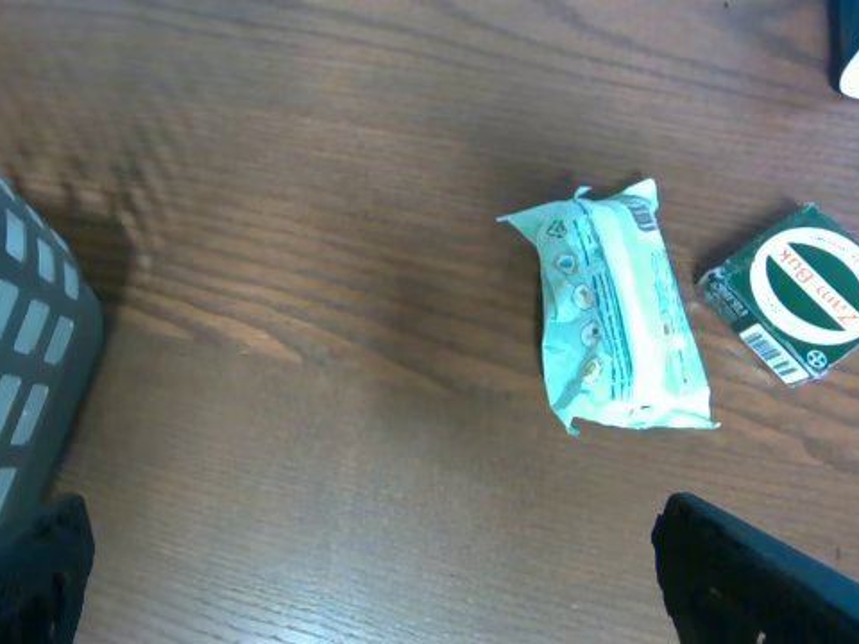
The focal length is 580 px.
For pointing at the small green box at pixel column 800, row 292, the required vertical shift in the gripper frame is down.
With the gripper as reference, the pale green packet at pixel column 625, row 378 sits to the right.
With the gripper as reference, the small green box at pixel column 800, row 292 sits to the right.
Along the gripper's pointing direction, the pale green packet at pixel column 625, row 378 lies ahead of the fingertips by 5.6 in.
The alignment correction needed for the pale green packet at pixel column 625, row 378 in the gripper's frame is 4.3 in to the right and 2.3 in down.
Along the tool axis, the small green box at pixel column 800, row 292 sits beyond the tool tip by 6.7 in.
